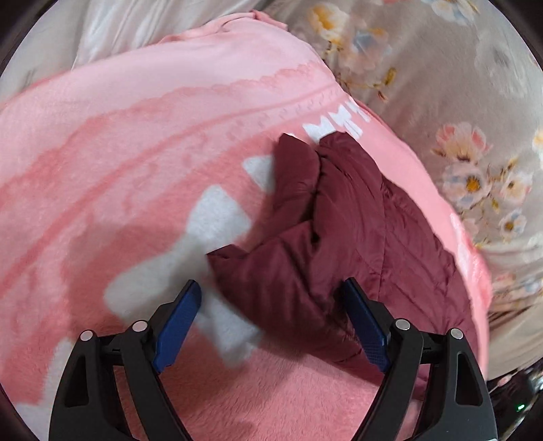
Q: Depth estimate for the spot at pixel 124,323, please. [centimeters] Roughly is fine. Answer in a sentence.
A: The z-distance from the camera to the spot at pixel 124,323 is 10 centimetres.
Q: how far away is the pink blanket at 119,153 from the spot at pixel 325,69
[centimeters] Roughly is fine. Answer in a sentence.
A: The direct distance between the spot at pixel 325,69 and the pink blanket at 119,153 works out to 60 centimetres.
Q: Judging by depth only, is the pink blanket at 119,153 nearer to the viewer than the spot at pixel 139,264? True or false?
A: False
